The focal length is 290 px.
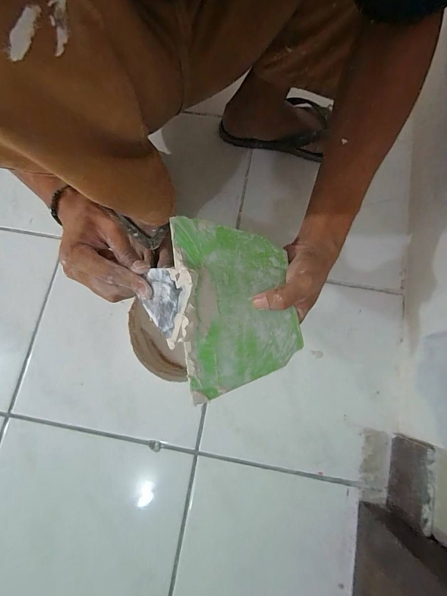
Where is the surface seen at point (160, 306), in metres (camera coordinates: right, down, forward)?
(-0.063, 0.008, 0.286)

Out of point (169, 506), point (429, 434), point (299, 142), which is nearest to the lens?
point (429, 434)

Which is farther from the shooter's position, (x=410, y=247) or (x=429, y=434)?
(x=410, y=247)

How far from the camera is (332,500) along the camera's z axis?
0.42m

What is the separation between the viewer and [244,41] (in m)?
0.37

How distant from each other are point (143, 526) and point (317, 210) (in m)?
0.49

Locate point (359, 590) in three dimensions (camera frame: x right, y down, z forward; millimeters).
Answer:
(179, 384, 379)

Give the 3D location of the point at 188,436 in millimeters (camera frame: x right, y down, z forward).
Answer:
(-53, 212, 442)

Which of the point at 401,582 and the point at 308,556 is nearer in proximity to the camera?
the point at 401,582

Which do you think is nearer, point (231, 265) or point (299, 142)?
point (231, 265)

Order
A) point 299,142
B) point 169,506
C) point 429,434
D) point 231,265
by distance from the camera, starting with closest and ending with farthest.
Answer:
point 231,265, point 429,434, point 169,506, point 299,142

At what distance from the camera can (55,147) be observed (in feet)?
0.61

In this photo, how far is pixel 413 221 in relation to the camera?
0.51 meters

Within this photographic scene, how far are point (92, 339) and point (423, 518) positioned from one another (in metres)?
0.52

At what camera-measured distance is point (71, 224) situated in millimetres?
300

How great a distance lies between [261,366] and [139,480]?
0.30m

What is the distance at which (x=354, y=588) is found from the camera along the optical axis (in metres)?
0.39

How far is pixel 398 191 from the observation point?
0.53 metres

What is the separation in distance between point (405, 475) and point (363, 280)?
11.43 inches

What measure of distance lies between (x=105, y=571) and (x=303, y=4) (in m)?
0.76

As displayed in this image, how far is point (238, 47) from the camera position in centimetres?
37.7

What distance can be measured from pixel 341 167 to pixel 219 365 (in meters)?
0.24

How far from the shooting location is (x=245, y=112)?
49.6 cm
